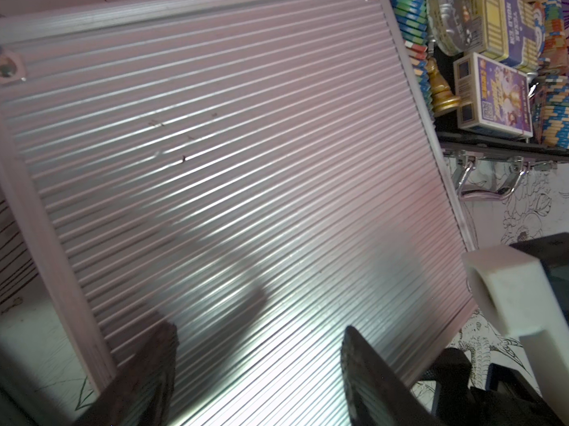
left/right + up/down from the tool axis to the small silver ribbed aluminium case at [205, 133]
0.022m to the left, then 0.056m up
What distance is the small silver ribbed aluminium case from the camera at?
0.111m
